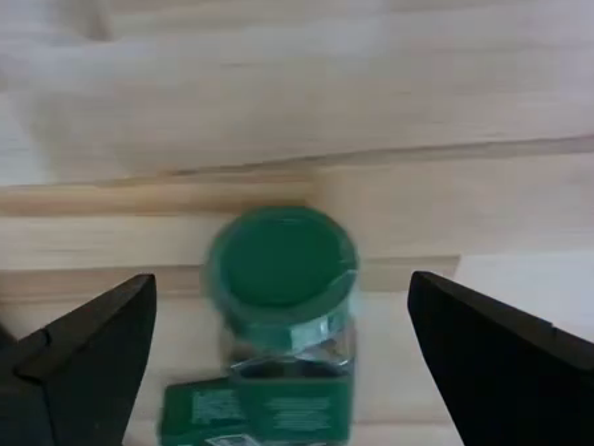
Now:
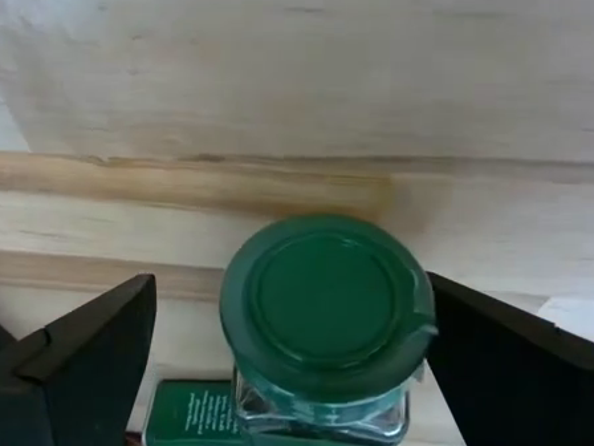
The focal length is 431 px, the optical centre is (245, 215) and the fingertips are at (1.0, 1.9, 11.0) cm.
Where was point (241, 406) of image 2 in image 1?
[229, 359]
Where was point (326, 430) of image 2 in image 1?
[294, 362]
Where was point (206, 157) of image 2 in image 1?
[182, 172]
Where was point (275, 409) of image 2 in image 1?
[253, 352]
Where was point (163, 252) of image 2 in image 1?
[153, 255]
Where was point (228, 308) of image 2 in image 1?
[211, 280]
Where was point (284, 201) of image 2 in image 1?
[243, 199]
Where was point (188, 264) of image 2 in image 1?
[174, 264]
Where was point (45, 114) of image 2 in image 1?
[64, 153]
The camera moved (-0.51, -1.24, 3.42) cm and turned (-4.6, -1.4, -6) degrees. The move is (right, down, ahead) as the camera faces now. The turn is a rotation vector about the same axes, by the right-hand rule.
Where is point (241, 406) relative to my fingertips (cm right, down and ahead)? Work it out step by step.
Same point in image 1: (229, 359)
Lens distortion: small
Without the rotation = (229, 359) rotated by (4.6, 1.4, 6) degrees = (227, 320)
Parallax in y = 320 - 406 = -86 px
Pixels from centre = 320 - 215 = 105 px
Depth = (focal length × move down - pixels from centre × move ahead) / parallax = (431 × (-1.24) - 105 × 3.42) / (-86) = (-534.44 - 359.1) / (-86) = -893.54 / (-86) = 10.4 cm
Right of the camera = (x - centre x) × depth / focal length = (241 - 245) × 10.4 / 431 = -0.1 cm
Down from the camera = (y - centre y) × depth / focal length = (406 - 215) × 10.4 / 431 = 4.6 cm
Offset = (right, down, depth) - fingertips = (-0.1, 4.6, 10.4) - (1.0, 1.9, 11.0) = (-1.1, 2.7, -0.6) cm
Between the fingers? no
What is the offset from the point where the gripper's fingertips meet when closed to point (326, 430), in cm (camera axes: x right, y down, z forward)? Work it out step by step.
Same point in image 1: (294, 362)
Lens distortion: small
Without the rotation = (294, 362) rotated by (4.6, 1.4, 6) degrees = (290, 329)
Parallax in y = 329 - 430 = -101 px
Pixels from centre = 329 - 215 = 114 px
Depth = (focal length × move down - pixels from centre × move ahead) / parallax = (431 × (-1.24) - 114 × 3.42) / (-101) = (-534.44 - 389.88) / (-101) = -924.32 / (-101) = 9.2 cm
Right of the camera = (x - centre x) × depth / focal length = (326 - 245) × 9.2 / 431 = 1.7 cm
Down from the camera = (y - centre y) × depth / focal length = (430 - 215) × 9.2 / 431 = 4.6 cm
Offset = (right, down, depth) - fingertips = (1.7, 4.6, 9.2) - (1.0, 1.9, 11.0) = (0.7, 2.7, -1.8) cm
Between the fingers? no
